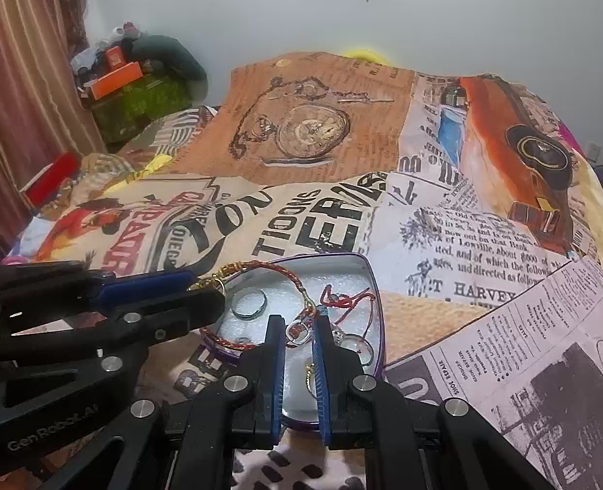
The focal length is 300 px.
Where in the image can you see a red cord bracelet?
(344, 302)

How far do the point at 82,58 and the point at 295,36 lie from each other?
1301 mm

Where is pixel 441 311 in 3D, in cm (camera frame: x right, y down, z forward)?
(8.7, 4.1, 16.8)

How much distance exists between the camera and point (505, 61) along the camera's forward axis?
2.816 feet

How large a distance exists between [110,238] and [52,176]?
101.2 centimetres

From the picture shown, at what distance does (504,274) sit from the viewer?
0.579 ft

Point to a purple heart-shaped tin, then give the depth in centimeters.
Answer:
(366, 273), 16.1 centimeters

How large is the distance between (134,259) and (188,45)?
1.639 meters

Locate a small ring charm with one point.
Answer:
(297, 334)

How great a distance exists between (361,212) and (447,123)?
373mm

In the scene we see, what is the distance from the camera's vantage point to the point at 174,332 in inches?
4.44

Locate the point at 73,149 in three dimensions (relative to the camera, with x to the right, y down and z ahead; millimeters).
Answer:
(-1351, -586, 1339)

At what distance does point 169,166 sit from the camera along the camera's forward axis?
0.497 m

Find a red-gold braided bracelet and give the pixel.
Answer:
(253, 265)

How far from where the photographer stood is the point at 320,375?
0.274 ft

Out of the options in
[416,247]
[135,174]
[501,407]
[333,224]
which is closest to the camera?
[501,407]

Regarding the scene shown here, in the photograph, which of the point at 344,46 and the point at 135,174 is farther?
the point at 344,46

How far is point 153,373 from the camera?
0.152 metres

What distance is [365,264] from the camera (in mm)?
165

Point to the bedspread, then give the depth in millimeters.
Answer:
[496, 271], 180 millimeters

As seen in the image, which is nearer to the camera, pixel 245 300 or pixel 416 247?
pixel 245 300

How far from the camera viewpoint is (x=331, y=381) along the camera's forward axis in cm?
8.0
